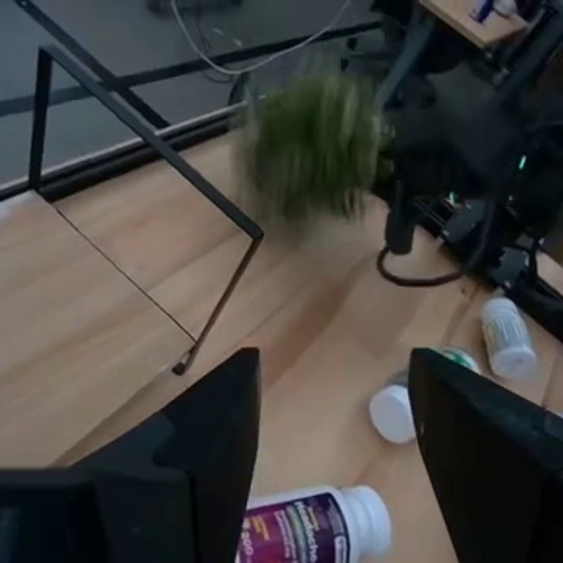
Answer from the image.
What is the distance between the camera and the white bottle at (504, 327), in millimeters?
~604 mm.

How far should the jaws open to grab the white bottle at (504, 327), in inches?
~2.0 in.

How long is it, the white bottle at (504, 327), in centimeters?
~10.5 cm.

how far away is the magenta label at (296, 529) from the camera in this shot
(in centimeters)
~32.8 cm.

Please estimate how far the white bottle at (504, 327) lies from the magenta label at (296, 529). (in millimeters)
~388 mm.

